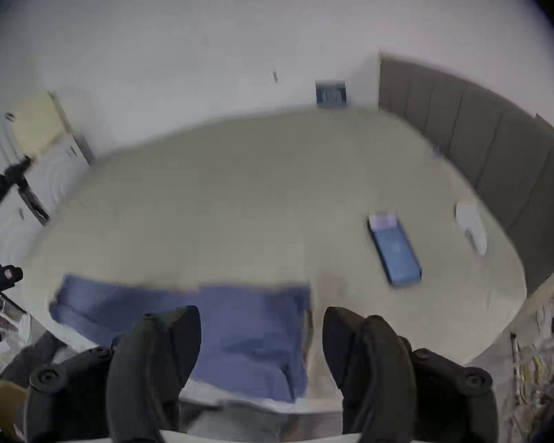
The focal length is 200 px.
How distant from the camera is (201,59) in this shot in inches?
31.20

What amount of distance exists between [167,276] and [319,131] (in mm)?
709

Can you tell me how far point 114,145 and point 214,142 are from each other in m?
1.074

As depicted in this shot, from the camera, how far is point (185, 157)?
2.394 ft

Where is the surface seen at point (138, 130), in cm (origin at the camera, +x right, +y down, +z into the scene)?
(-97.3, -65.3, 105.9)

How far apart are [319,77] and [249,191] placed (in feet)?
2.948

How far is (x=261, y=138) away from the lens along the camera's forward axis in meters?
0.733

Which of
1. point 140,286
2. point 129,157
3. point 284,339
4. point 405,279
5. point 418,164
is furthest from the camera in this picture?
point 129,157

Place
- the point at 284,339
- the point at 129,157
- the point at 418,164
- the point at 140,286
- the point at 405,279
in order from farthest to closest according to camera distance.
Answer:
1. the point at 129,157
2. the point at 418,164
3. the point at 140,286
4. the point at 405,279
5. the point at 284,339

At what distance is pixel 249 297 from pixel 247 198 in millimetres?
257

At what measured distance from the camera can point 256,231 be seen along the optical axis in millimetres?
412

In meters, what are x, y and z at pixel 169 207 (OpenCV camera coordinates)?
(-0.309, -0.040, 0.507)

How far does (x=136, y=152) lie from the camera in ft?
3.149

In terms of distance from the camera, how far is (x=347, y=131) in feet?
2.234

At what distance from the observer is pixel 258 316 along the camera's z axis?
0.287 m

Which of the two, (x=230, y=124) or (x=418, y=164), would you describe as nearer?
(x=418, y=164)

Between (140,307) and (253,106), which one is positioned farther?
(253,106)

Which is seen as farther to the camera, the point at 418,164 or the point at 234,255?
the point at 418,164

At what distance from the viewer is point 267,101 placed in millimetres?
1011

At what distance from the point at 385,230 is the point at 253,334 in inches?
12.44

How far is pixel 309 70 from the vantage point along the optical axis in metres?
0.876

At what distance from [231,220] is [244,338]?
0.262 metres

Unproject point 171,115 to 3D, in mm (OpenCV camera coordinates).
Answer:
(-671, -688, 1022)
